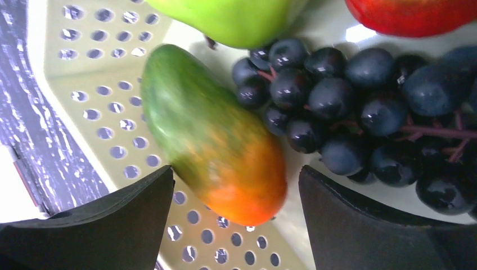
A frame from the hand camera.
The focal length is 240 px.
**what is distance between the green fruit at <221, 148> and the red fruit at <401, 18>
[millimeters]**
89 millimeters

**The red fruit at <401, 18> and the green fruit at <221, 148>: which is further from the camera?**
the green fruit

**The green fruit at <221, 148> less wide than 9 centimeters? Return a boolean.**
true

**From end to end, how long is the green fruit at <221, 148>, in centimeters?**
10.9 centimeters

